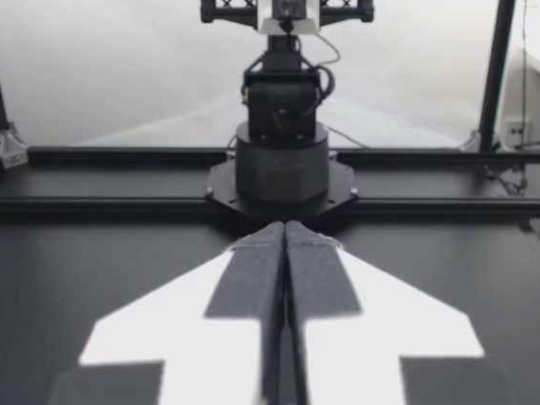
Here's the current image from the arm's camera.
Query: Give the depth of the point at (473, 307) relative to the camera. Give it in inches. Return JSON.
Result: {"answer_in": 24.5}
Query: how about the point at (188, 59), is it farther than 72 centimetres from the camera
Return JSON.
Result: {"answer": true}
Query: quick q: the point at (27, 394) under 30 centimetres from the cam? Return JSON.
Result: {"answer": false}
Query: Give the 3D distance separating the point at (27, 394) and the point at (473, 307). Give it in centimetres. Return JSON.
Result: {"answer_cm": 43.1}
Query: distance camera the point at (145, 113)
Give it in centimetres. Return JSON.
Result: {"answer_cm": 106.2}
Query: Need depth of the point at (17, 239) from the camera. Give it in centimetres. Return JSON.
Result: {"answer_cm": 77.7}
